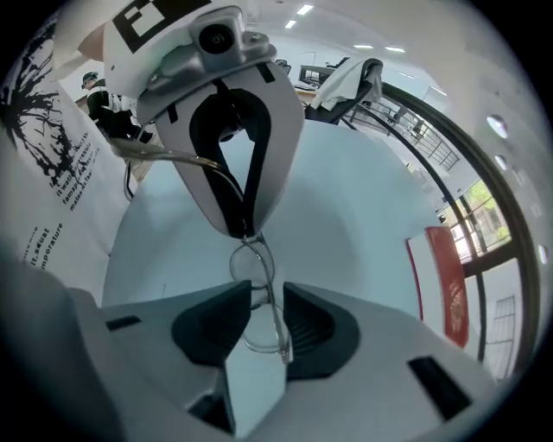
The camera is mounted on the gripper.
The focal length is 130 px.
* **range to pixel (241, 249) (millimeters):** 163
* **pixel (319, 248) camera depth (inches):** 6.8
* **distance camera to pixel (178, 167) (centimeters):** 8.9
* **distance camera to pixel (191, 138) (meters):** 0.081
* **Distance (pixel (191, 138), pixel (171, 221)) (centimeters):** 14.5
